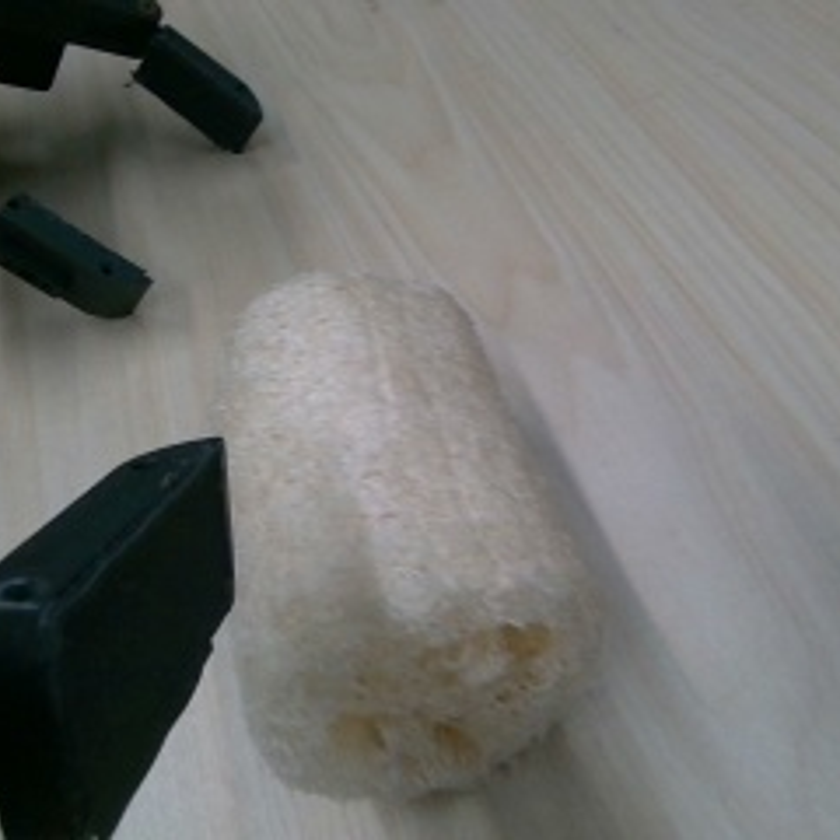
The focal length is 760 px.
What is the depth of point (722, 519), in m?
0.180
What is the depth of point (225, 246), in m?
0.249
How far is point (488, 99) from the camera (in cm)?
28.3
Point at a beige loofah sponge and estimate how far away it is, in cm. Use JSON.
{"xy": [414, 621], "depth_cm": 11.0}
